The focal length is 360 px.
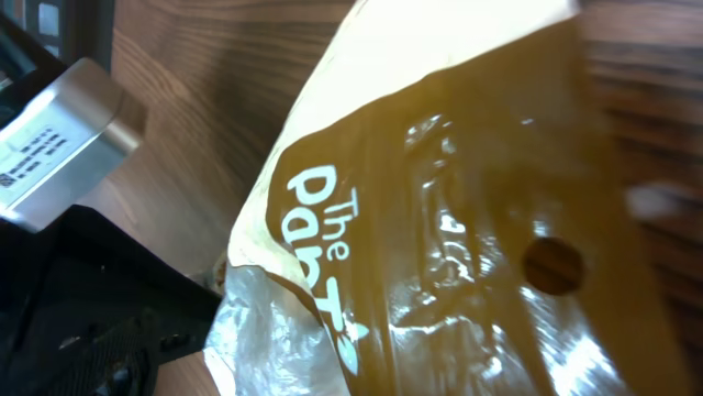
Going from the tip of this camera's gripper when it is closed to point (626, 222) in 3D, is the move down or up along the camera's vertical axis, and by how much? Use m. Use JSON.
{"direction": "up", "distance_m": 0.028}

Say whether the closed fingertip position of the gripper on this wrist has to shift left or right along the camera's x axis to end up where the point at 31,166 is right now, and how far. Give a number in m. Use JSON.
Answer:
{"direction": "left", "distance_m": 0.085}

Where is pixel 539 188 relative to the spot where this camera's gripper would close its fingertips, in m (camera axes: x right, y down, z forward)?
(0.054, -0.037, 0.004)

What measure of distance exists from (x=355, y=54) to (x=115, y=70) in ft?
1.147

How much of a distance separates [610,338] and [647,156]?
0.046 metres

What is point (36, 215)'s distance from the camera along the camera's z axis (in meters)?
0.101

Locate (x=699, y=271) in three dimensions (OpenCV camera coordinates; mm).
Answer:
(78, 17, 79)

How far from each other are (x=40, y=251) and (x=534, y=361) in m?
0.156

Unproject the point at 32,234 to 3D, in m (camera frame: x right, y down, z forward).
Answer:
(-0.109, 0.013, 0.121)

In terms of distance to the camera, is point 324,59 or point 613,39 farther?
point 324,59

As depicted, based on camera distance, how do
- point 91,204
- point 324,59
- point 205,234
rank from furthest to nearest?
point 91,204
point 205,234
point 324,59

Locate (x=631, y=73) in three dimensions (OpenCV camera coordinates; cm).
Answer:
(6.8, -2.9, 8.4)

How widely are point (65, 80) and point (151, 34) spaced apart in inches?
9.80

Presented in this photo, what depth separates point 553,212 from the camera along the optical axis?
9.7cm

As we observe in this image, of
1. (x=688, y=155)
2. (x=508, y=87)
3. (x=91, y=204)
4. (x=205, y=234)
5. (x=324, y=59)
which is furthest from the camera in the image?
(x=91, y=204)

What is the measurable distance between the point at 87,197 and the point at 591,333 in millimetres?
607

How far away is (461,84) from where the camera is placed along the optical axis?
0.359ft

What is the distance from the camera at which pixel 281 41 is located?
0.177 m

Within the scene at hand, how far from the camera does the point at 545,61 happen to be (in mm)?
97

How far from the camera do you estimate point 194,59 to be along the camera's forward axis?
0.802 ft

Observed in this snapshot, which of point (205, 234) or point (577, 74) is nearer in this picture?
point (577, 74)

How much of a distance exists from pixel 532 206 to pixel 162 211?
0.297m

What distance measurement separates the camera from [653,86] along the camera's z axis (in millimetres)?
82

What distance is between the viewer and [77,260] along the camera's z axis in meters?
0.130

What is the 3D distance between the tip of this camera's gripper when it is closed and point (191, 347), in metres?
0.106

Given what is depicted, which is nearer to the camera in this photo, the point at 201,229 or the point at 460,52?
the point at 460,52

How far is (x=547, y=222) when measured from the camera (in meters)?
0.098
